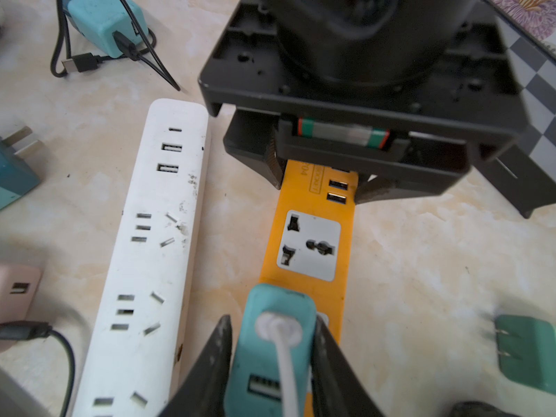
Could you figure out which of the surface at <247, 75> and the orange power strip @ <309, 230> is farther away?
The orange power strip @ <309, 230>
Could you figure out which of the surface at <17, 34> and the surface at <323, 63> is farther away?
The surface at <17, 34>
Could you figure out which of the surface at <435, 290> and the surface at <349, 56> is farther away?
The surface at <435, 290>
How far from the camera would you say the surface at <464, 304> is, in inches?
7.6 inches
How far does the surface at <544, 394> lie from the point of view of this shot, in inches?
7.3 inches
